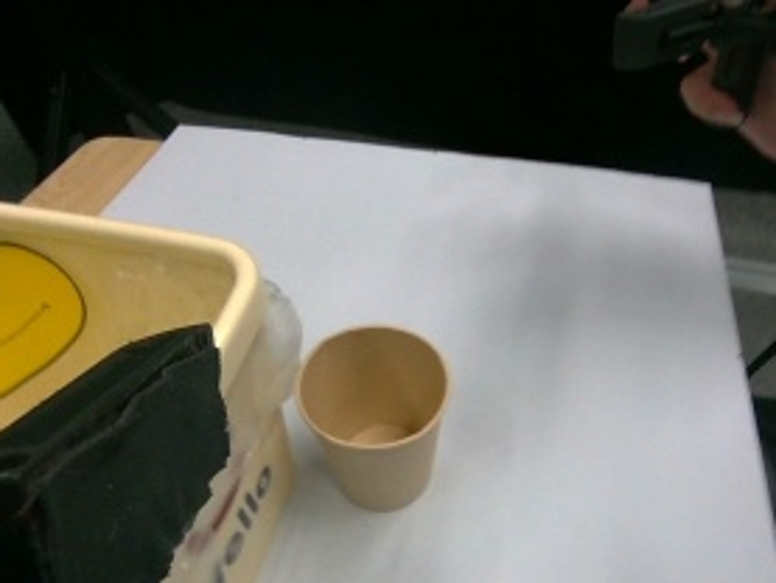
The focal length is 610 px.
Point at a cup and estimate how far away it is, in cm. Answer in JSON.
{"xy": [373, 413], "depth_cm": 35.8}
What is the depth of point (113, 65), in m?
1.34
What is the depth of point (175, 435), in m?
0.08
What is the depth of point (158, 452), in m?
0.07
